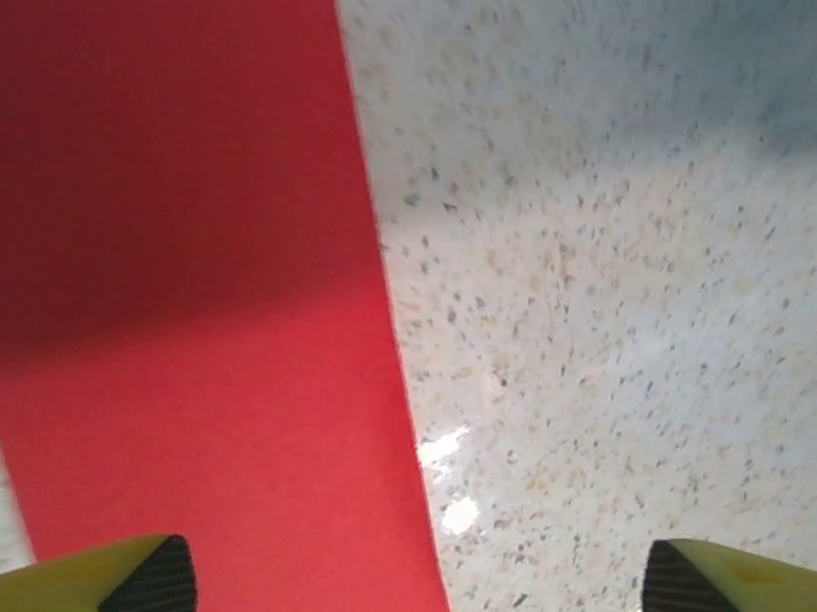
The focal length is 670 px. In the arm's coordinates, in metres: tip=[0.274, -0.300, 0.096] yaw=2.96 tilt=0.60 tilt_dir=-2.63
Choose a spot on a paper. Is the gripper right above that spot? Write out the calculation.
Paper: pixel (170, 293)
Going straight down, the gripper lands at: (262, 428)
Offset right in the image ≈ -0.021 m
Offset up in the image ≈ 0.035 m
Image right, in the arm's axes = (cos(yaw), sin(yaw)) = (cos(2.96), sin(2.96)) = (-0.984, 0.181)
Image up, in the arm's axes = (-sin(yaw), cos(yaw)) = (-0.181, -0.984)
Move = offset right * image right + offset up * image up = -0.021 * (-0.984, 0.181) + 0.035 * (-0.181, -0.984) = (0.014, -0.038) m
Target = tip + move = (0.274, -0.300) + (0.014, -0.038) = (0.288, -0.338) m
Length of the move = sqrt(0.014^2 + (-0.038)^2) = 0.040 m
Lined up (within 0.02 m)? 0.040 >= 0.02, so no
